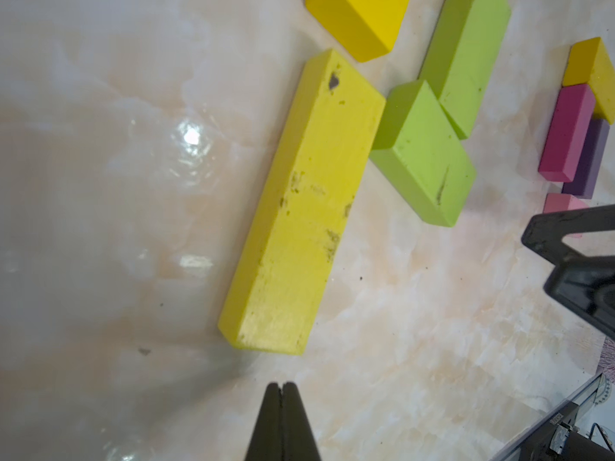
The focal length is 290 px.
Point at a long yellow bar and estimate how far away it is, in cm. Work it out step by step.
Pixel: (276, 290)
Edges: (256, 350), (352, 66)
Size in pixels = sqrt((352 - 256)^2 + (350 - 66)^2) = 300 px
Physical size ≈ 8.5 cm
Distance from the camera = focal length * physical size / size in pixels = 290 * 8.5 / 300 = 8.2 cm
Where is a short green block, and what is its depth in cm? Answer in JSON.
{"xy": [417, 153], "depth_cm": 11.3}
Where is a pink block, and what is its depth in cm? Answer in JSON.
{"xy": [575, 99], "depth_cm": 20.7}
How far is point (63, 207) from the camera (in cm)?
6.9
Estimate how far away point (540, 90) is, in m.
0.198
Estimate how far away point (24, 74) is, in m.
0.062
